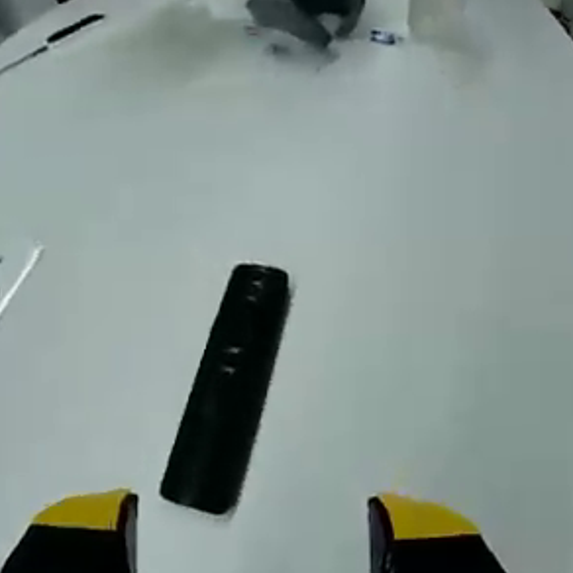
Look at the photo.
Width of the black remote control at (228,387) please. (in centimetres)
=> approx. 4.0 centimetres
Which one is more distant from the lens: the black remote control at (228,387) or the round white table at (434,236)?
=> the round white table
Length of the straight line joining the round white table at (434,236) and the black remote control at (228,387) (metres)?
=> approx. 0.183 metres
